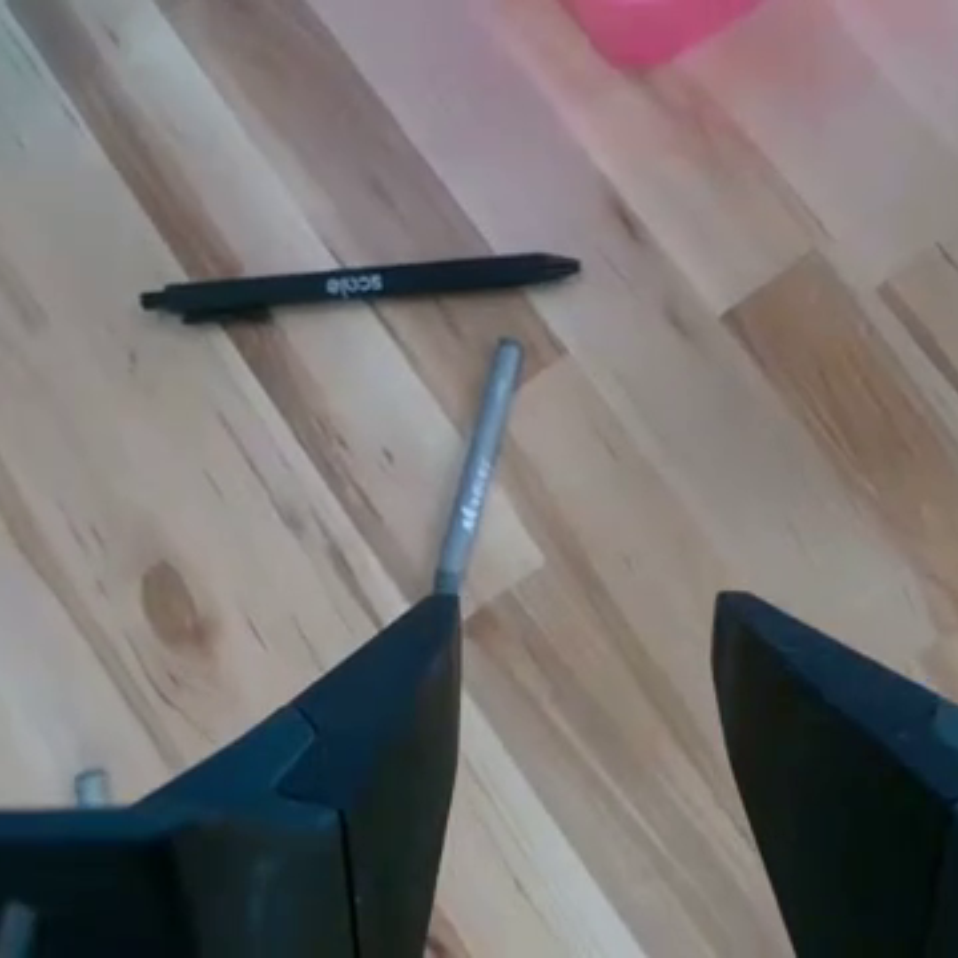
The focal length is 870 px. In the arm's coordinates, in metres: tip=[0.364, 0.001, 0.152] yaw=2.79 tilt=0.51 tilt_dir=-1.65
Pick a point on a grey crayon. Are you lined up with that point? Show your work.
Grey crayon: pixel (477, 467)
Going straight down, the gripper lands at: (628, 607)
Error right in the picture ≈ -0.046 m
Error up in the picture ≈ 0.044 m
Picture right, in the arm's axes = (cos(yaw), sin(yaw)) = (cos(2.79), sin(2.79)) = (-0.939, 0.344)
Picture up, in the arm's axes = (-sin(yaw), cos(yaw)) = (-0.344, -0.939)
Move = error right × picture right + error up × picture up = -0.046 × (-0.939, 0.344) + 0.044 × (-0.344, -0.939) = (0.028, -0.057) m
Target = tip + move = (0.364, 0.001) + (0.028, -0.057) = (0.392, -0.056) m
Length of the move = √(0.028² + (-0.057)²) = 0.064 m
Lined up (within 0.02 m)? 0.064 ≥ 0.02, so no
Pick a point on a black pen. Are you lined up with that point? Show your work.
Black pen: pixel (357, 283)
Going straight down, the gripper lands at: (628, 607)
Error right in the picture ≈ -0.085 m
Error up in the picture ≈ 0.103 m
Picture right, in the arm's axes = (cos(yaw), sin(yaw)) = (cos(2.79), sin(2.79)) = (-0.939, 0.344)
Picture up, in the arm's axes = (-sin(yaw), cos(yaw)) = (-0.344, -0.939)
Move = error right × picture right + error up × picture up = -0.085 × (-0.939, 0.344) + 0.103 × (-0.344, -0.939) = (0.044, -0.126) m
Target = tip + move = (0.364, 0.001) + (0.044, -0.126) = (0.408, -0.125) m
Length of the move = √(0.044² + (-0.126)²) = 0.133 m
Lined up (within 0.02 m)? 0.133 ≥ 0.02, so no
